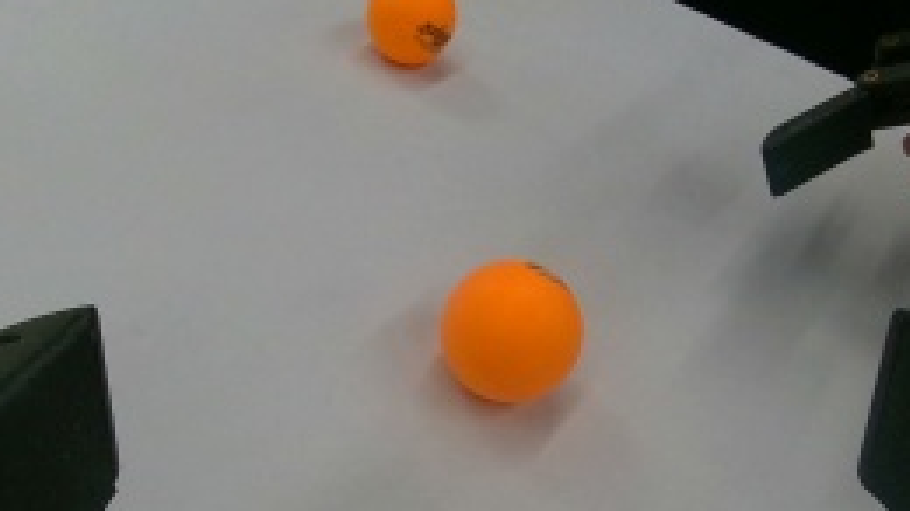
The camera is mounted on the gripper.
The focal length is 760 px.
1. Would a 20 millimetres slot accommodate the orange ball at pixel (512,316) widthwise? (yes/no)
No
